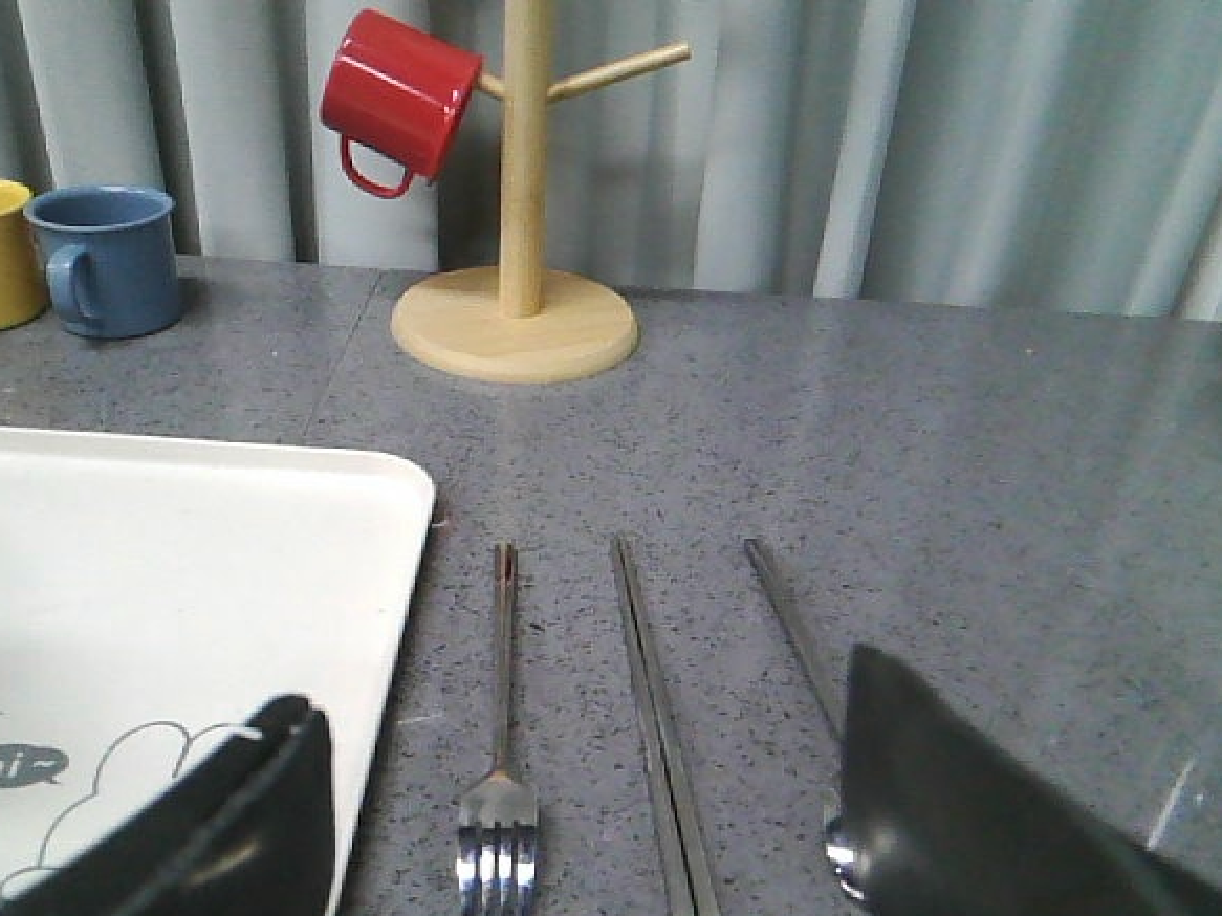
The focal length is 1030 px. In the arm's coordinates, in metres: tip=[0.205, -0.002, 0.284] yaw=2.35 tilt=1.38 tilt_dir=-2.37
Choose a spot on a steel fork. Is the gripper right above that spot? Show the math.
Steel fork: at (499, 789)
Spot straight below the gripper: below the image
Offset right in the image ≈ -0.026 m
Offset up in the image ≈ 0.149 m
Image right, in the arm's axes = (cos(yaw), sin(yaw)) = (cos(2.35), sin(2.35)) = (-0.703, 0.711)
Image up, in the arm's axes = (-sin(yaw), cos(yaw)) = (-0.711, -0.703)
Move = offset right * image right + offset up * image up = -0.026 * (-0.703, 0.711) + 0.149 * (-0.711, -0.703) = (-0.088, -0.123) m
New position = tip + move = (0.205, -0.002) + (-0.088, -0.123) = (0.117, -0.125) m
Distance to move = sqrt((-0.088)^2 + (-0.123)^2) = 0.151 m
Lined up (within 0.02 m)? 0.151 >= 0.02, so no
